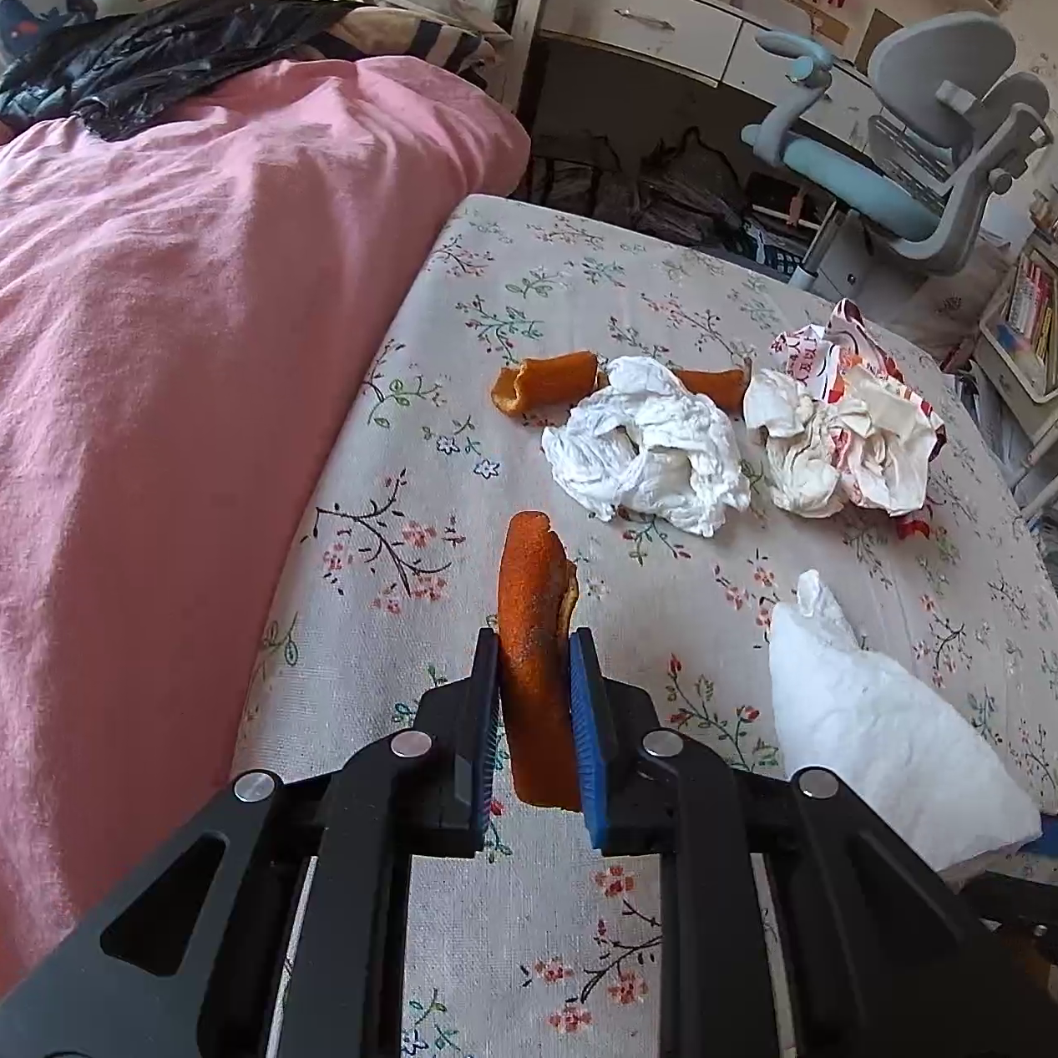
The pink bedcover at pixel (114, 391) sits 11.6 cm from the camera.
The width across the crumpled white tissue at pixel (649, 449) works out to 7.6 cm.
Along the camera's viewing axis, the crumpled white tissue at pixel (649, 449) is 19.6 cm out.
Along the camera's viewing axis, the red-and-white wrapper at pixel (849, 424) is 19.9 cm out.
